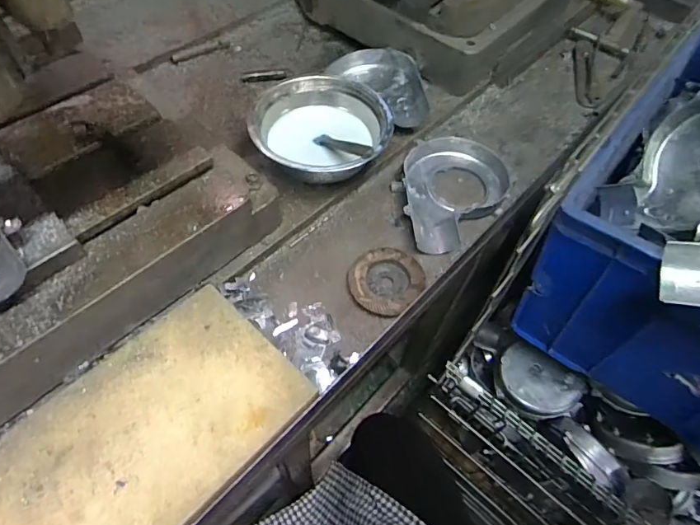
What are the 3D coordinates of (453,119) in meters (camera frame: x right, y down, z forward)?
(0.173, -0.239, 0.766)

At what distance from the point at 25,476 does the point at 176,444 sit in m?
0.127

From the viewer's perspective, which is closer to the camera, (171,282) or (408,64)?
(171,282)

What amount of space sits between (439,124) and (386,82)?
0.381ft

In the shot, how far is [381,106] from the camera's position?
64.1 cm

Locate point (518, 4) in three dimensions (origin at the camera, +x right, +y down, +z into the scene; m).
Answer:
(0.308, -0.473, 0.837)

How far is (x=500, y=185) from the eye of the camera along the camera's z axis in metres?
0.676

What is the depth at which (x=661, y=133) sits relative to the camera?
57.2cm

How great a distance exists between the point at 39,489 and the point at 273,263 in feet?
1.056

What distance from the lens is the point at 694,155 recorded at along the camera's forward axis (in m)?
0.548

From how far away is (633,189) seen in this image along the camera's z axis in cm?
57.9

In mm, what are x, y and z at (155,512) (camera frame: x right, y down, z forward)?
(-166, 214, 393)

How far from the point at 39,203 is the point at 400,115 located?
499 millimetres

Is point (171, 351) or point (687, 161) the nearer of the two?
point (171, 351)

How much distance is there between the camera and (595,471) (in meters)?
0.701

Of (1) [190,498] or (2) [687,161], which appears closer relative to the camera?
(1) [190,498]

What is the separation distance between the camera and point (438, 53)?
738 mm

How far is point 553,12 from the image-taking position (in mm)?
885

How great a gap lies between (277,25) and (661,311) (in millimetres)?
806

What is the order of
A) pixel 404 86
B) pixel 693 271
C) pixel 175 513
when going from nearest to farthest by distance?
pixel 175 513 < pixel 693 271 < pixel 404 86

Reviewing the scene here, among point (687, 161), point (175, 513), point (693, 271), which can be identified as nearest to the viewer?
point (175, 513)

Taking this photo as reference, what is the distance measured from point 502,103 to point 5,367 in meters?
0.803

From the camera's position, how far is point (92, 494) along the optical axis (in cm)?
39.7
